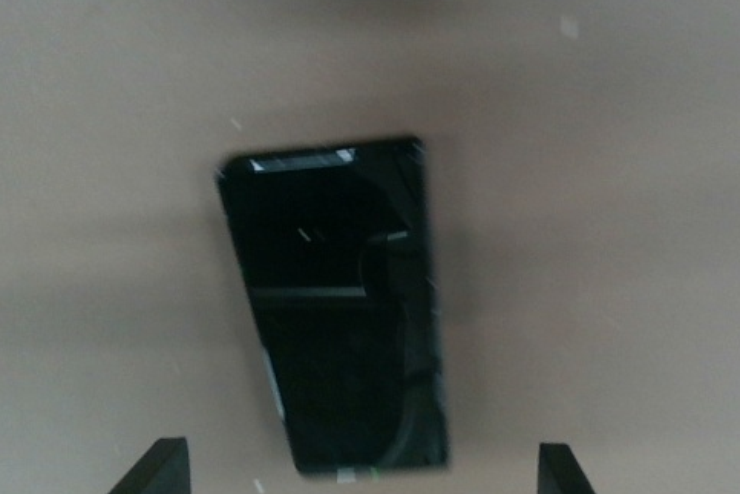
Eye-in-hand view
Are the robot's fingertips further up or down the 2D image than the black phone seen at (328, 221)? down
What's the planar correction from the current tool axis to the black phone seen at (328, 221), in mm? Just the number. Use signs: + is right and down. -17, -61
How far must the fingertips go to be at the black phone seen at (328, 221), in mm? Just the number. 82
